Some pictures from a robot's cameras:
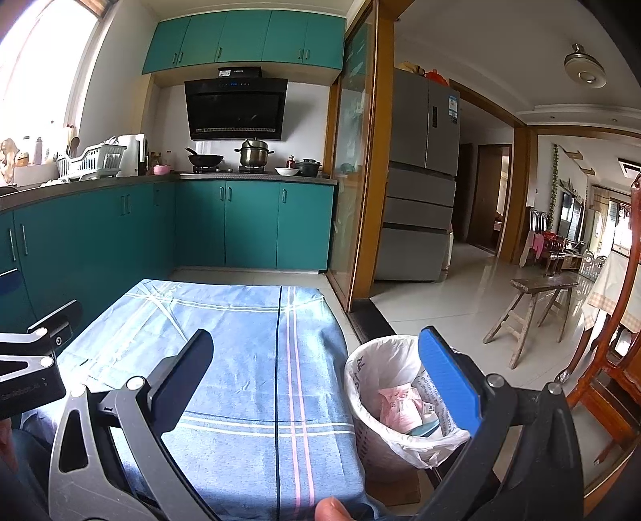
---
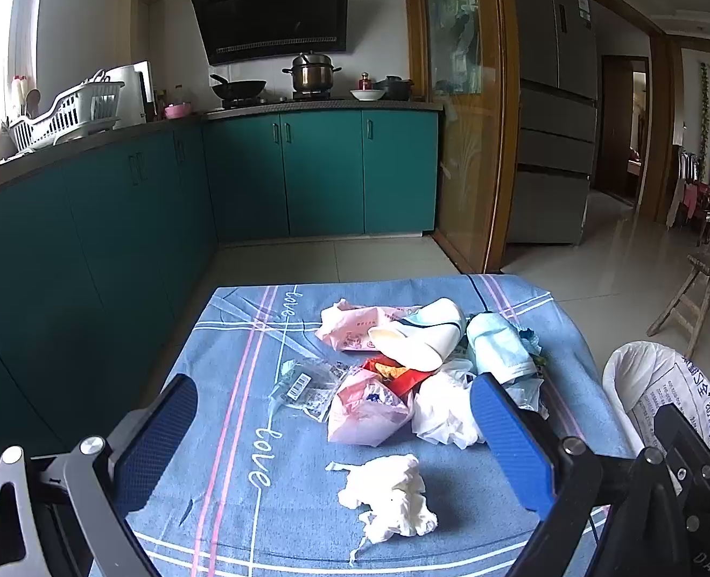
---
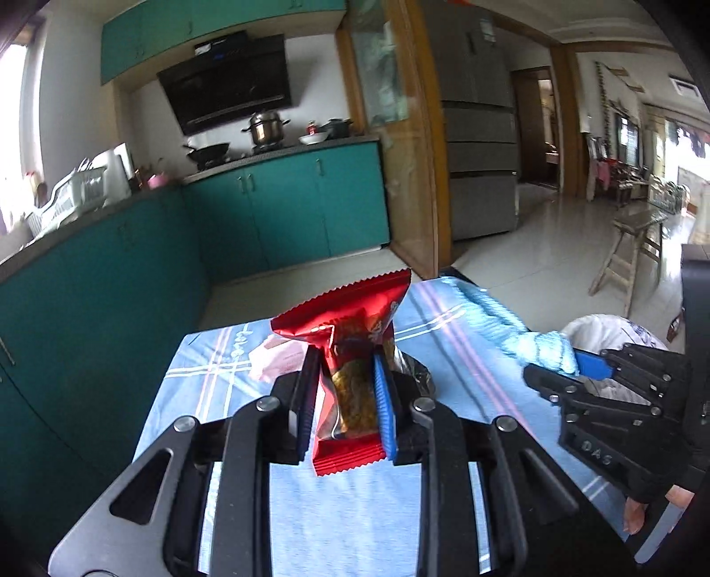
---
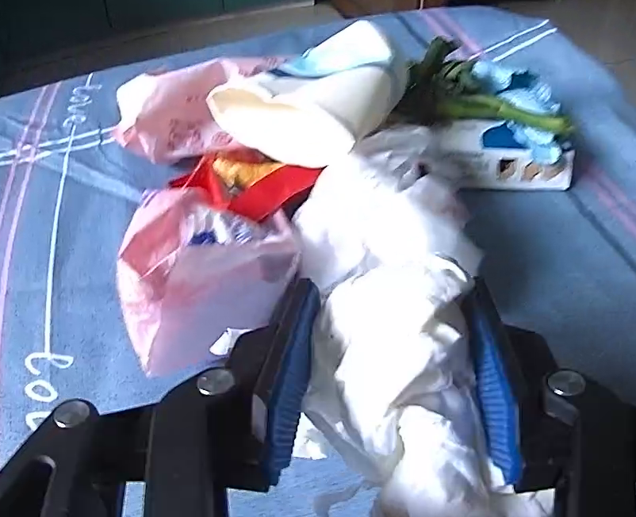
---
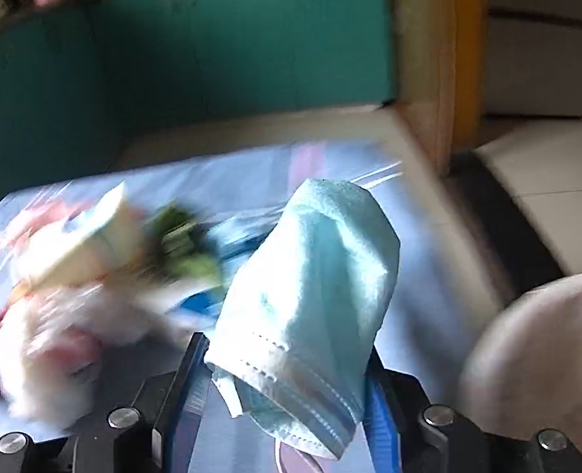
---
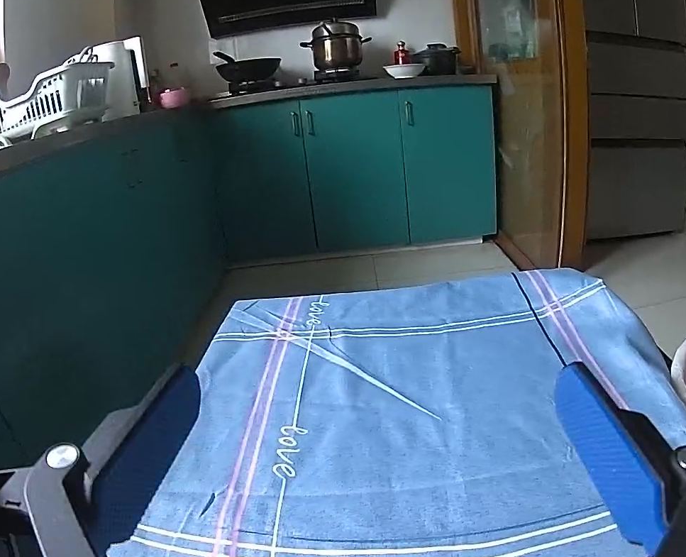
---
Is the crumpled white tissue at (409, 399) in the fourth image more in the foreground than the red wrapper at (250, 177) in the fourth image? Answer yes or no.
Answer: Yes
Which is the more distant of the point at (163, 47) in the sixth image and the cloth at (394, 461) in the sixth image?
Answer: Between the point at (163, 47) in the sixth image and the cloth at (394, 461) in the sixth image, the object deeper in the scene is the point at (163, 47) in the sixth image.
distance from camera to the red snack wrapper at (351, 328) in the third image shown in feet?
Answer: The distance between the lens and the red snack wrapper at (351, 328) in the third image shown is 0.4 feet.
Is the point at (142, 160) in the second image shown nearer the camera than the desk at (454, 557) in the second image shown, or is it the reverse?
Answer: Checking the point at (142, 160) in the second image shown against the desk at (454, 557) in the second image shown, the one with less depth is the desk at (454, 557) in the second image shown.
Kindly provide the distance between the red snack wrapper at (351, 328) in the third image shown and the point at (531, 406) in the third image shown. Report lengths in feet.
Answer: The distance separating the red snack wrapper at (351, 328) in the third image shown and the point at (531, 406) in the third image shown is roughly 0.8 feet.
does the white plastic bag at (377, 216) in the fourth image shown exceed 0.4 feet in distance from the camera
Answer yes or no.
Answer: Yes
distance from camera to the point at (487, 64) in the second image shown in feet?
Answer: Relative to the camera, the point at (487, 64) in the second image shown sits at a depth of 3.4 feet.
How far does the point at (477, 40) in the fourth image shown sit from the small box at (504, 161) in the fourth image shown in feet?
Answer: Going straight from the small box at (504, 161) in the fourth image shown to the point at (477, 40) in the fourth image shown covers 0.6 feet.
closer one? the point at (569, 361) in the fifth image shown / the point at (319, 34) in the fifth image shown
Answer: Depth-wise, of the point at (569, 361) in the fifth image shown and the point at (319, 34) in the fifth image shown, the nearer is the point at (569, 361) in the fifth image shown.
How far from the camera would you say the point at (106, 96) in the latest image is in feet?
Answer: Along the camera's viewing axis, the point at (106, 96) in the latest image is 3.6 feet out.
